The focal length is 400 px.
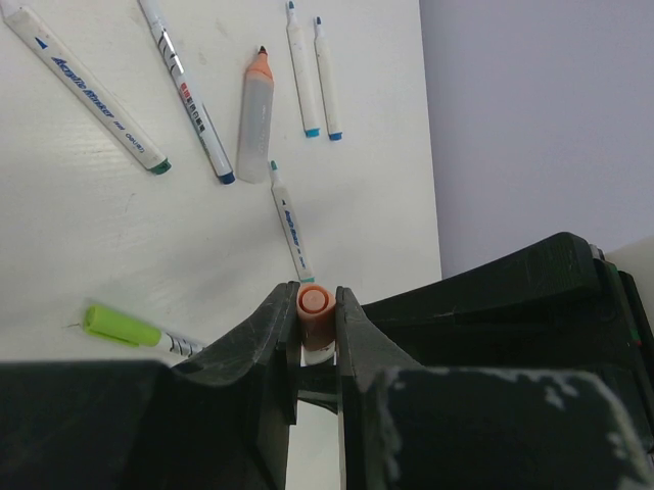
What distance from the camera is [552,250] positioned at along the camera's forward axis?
13.7 cm

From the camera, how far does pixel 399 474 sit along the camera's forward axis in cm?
2.9

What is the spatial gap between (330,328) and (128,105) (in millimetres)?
174

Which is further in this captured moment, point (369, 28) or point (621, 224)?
point (621, 224)

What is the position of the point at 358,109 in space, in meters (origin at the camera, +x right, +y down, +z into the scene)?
(0.030, -0.154, 0.443)

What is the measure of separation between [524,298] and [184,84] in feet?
0.717

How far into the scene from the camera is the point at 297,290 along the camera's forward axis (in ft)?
0.438

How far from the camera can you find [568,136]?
597 mm

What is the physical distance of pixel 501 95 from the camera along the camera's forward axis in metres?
0.630

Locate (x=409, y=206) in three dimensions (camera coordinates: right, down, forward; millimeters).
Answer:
(113, -61, 580)

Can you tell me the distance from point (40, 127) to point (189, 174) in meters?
0.084

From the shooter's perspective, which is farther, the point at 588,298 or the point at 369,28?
the point at 369,28

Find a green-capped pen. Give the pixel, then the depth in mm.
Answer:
(124, 327), 208 mm

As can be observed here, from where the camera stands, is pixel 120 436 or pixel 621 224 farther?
pixel 621 224

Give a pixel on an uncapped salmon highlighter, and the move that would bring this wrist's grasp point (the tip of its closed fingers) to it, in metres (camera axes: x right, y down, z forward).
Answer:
(257,113), offset (-0.049, -0.113, 0.137)

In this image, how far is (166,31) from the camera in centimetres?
22.7

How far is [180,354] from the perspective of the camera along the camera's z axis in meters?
0.242

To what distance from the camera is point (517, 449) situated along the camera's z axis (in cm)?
3.0

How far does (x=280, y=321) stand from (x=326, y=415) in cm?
32.5
